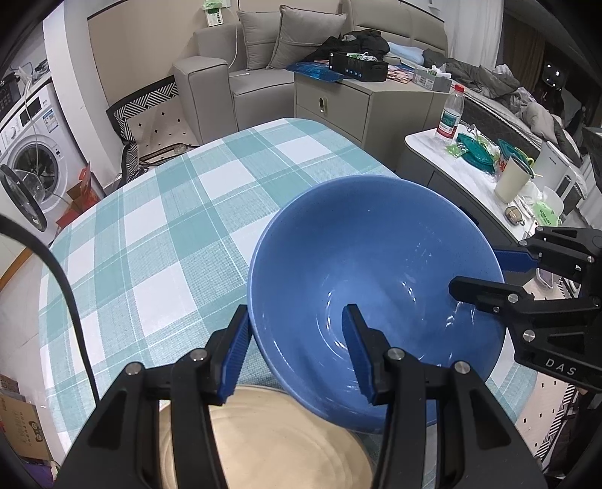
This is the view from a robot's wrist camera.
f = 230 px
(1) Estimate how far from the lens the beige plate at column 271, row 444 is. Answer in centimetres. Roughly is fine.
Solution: 15 centimetres
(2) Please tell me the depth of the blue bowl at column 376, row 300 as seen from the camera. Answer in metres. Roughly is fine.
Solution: 0.19 metres
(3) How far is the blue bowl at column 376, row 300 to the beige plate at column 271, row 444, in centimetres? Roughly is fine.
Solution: 16 centimetres
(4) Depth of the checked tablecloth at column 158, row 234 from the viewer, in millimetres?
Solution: 286 millimetres
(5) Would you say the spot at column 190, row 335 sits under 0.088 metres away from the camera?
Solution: no
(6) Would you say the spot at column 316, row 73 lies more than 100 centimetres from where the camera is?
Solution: no
